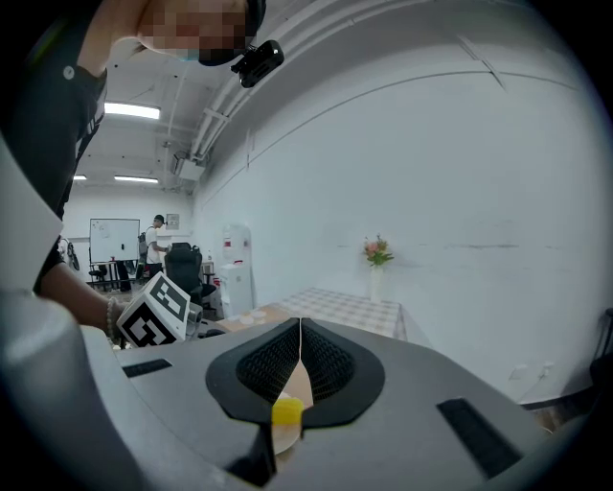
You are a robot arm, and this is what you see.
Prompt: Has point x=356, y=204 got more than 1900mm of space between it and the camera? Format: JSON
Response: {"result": false}

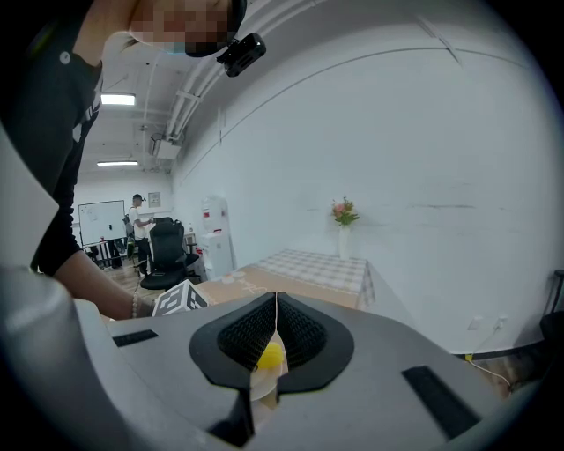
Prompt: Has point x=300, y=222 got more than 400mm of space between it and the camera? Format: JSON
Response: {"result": true}

